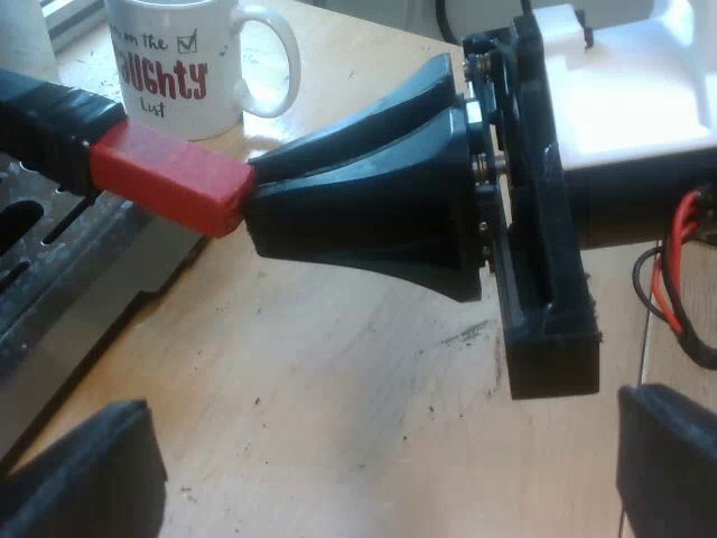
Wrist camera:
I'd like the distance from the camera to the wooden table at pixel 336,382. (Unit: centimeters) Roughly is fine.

about 34cm

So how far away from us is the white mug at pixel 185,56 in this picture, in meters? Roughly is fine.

about 0.42m

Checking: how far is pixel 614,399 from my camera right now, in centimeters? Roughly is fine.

about 35cm

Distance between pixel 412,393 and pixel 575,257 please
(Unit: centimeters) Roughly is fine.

about 20cm

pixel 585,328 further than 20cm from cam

no

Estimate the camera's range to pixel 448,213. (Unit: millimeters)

about 179mm

